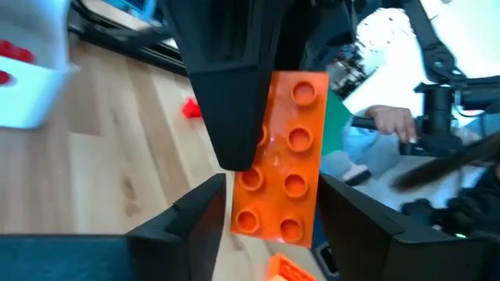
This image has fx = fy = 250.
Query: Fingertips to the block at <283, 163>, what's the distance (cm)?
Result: Around 1.9 cm to the block at <283, 163>.
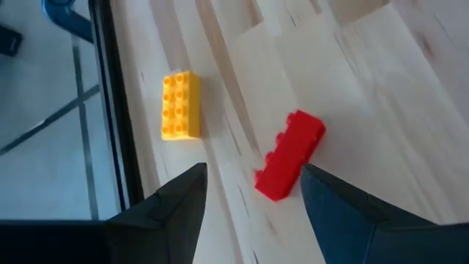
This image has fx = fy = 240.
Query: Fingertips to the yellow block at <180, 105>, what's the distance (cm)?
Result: Around 13.8 cm to the yellow block at <180, 105>.
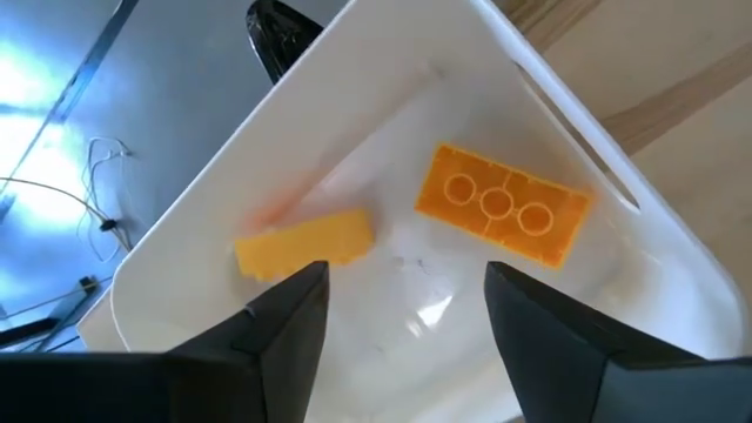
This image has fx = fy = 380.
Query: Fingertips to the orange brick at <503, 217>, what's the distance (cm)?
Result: Around 6.5 cm to the orange brick at <503, 217>.
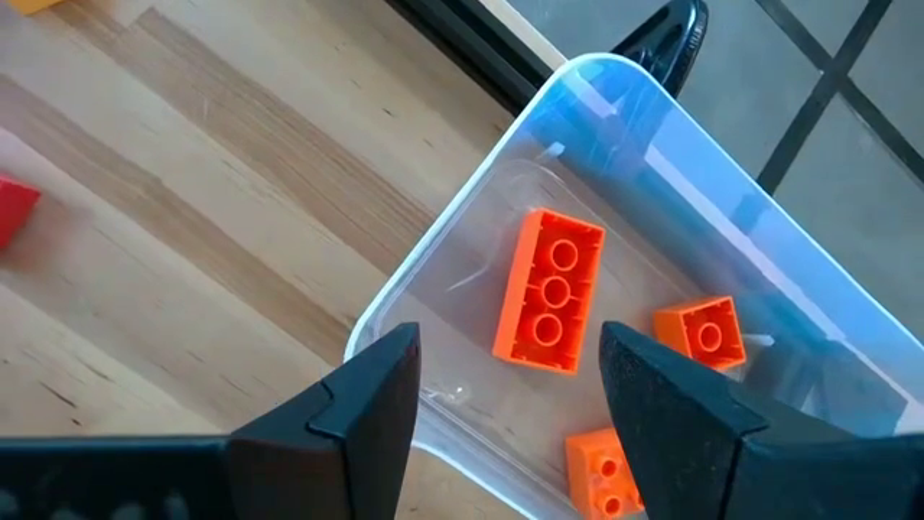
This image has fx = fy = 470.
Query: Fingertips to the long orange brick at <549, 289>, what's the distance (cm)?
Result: Around 9.7 cm to the long orange brick at <549, 289>.
